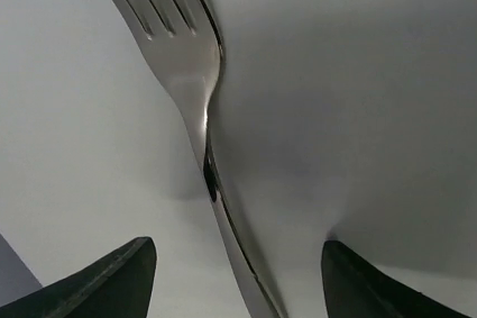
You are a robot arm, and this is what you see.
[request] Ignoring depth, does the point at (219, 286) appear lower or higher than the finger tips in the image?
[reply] lower
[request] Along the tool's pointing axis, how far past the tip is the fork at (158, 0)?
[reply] 28 mm
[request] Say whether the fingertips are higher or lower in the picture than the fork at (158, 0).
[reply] lower
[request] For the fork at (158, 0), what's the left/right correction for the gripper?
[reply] 19 mm left
